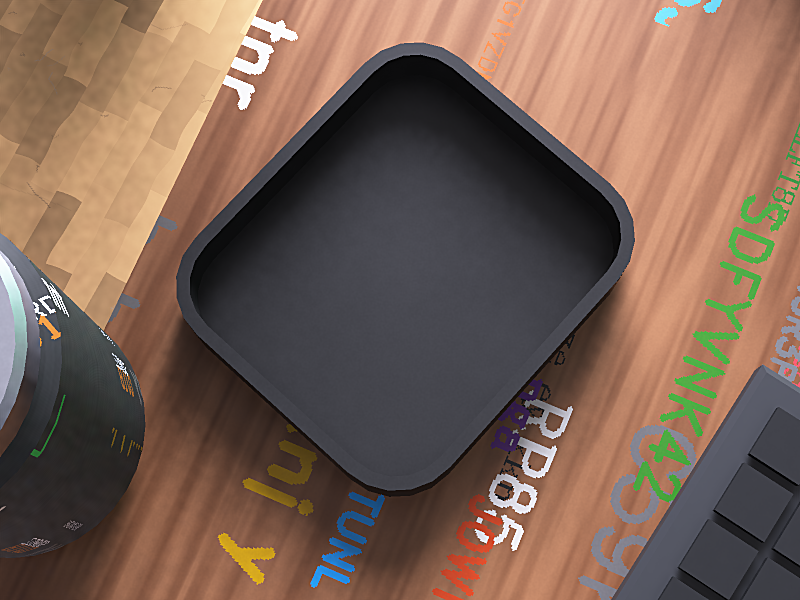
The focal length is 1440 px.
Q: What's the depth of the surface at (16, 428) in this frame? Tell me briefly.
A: Maybe 307mm.
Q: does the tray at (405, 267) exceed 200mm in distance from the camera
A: Yes
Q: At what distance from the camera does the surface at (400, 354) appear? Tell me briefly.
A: 427mm, roughly.
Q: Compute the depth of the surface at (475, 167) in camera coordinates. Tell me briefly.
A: The depth is 439mm.
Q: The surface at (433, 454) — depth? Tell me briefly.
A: 420mm, roughly.
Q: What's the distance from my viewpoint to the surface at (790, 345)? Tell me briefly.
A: Somewhere near 429mm.
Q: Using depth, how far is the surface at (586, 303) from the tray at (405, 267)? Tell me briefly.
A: Best guess: 57mm.
